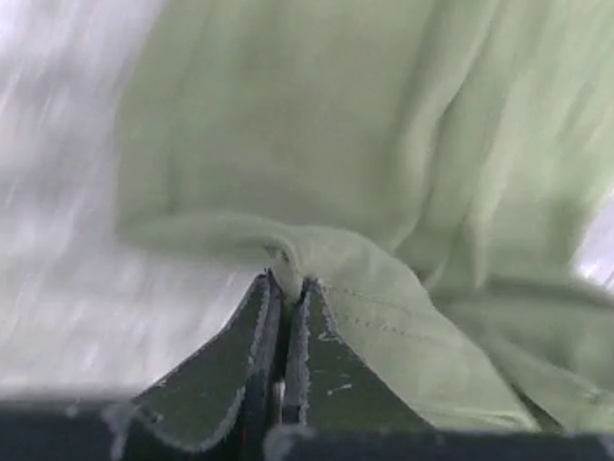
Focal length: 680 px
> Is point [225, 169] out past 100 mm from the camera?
yes
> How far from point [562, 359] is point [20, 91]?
212 mm
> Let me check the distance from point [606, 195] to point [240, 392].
290 mm
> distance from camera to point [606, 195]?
329 mm
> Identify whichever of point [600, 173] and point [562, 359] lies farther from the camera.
point [600, 173]
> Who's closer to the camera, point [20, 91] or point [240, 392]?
point [240, 392]
